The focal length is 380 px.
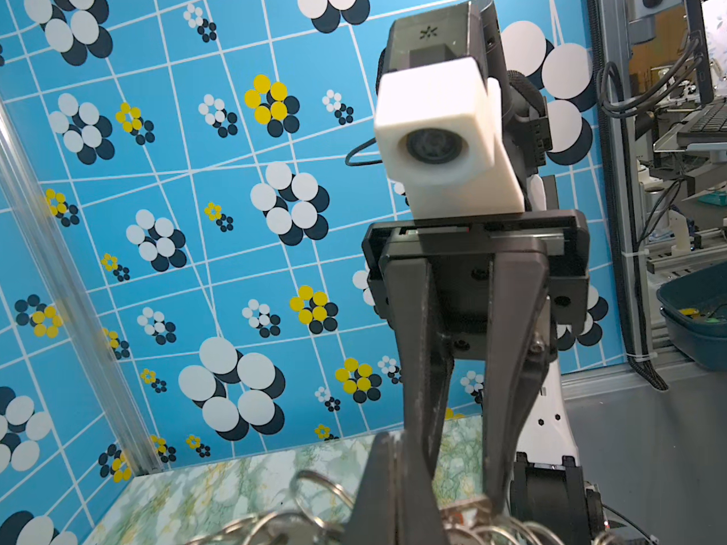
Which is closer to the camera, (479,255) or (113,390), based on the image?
(479,255)

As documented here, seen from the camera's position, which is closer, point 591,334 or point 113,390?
point 591,334

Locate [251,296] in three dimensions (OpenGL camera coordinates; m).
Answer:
(-0.211, -0.038, -0.769)

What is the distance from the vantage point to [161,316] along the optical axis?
0.803 metres

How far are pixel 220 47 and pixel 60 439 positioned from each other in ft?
2.307

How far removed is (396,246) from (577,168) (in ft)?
1.902

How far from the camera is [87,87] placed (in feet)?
2.151

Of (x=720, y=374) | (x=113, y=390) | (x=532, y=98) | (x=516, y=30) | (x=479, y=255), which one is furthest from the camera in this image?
(x=113, y=390)

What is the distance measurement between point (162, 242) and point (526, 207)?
71.4 cm

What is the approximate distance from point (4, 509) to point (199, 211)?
1.666 feet

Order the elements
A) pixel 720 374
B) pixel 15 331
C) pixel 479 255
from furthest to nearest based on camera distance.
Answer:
pixel 15 331, pixel 720 374, pixel 479 255

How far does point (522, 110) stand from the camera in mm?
237

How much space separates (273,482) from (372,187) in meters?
0.518

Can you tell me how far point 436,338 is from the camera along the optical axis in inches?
6.38

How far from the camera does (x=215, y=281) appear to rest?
2.511ft

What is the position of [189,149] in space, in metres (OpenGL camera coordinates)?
(-0.301, 0.205, -0.676)

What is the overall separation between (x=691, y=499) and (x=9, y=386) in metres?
1.008

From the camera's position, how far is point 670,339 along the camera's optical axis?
0.714 metres

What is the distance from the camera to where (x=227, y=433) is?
2.899 ft

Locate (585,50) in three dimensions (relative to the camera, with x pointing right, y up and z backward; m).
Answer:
(0.348, 0.326, -0.546)

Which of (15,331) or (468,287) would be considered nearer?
(468,287)

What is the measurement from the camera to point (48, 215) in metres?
0.739

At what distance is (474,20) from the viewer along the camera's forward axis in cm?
11.1
